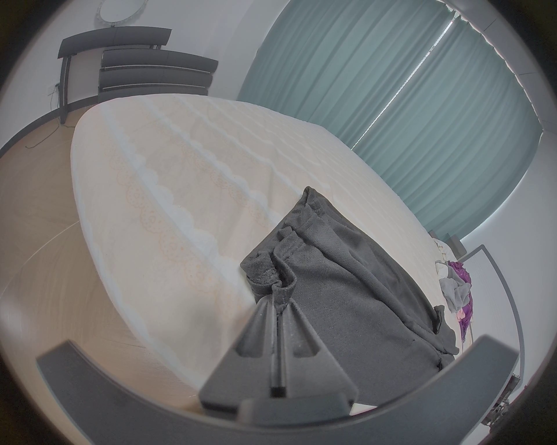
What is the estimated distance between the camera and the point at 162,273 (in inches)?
3.13

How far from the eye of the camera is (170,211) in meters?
0.105

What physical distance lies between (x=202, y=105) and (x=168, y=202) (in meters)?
0.295

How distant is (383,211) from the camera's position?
41.2cm

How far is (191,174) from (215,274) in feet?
0.339

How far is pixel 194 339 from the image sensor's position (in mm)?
68

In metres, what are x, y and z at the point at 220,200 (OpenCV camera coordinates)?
(-0.053, -0.021, 0.136)

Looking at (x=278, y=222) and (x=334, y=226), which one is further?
(x=334, y=226)

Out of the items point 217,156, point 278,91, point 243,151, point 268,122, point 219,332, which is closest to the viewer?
point 219,332

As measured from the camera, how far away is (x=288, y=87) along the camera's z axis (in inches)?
54.54

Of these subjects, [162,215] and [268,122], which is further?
[268,122]

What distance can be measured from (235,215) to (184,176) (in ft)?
0.218

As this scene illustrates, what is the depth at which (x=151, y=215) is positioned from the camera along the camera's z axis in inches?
3.73

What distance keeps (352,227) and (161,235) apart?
23.1cm

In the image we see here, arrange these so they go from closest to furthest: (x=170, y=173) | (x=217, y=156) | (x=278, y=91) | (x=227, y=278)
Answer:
(x=227, y=278) → (x=170, y=173) → (x=217, y=156) → (x=278, y=91)

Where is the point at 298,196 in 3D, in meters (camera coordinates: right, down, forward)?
(0.029, -0.037, 0.206)

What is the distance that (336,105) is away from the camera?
1245 millimetres

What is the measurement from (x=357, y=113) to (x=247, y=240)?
1724mm

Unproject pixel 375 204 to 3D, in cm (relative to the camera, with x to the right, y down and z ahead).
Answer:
(29.4, -5.3, 40.1)

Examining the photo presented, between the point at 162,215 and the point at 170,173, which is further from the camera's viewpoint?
the point at 170,173

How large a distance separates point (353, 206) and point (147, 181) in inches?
13.05

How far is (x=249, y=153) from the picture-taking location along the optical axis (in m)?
0.216

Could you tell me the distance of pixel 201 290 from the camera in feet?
0.283
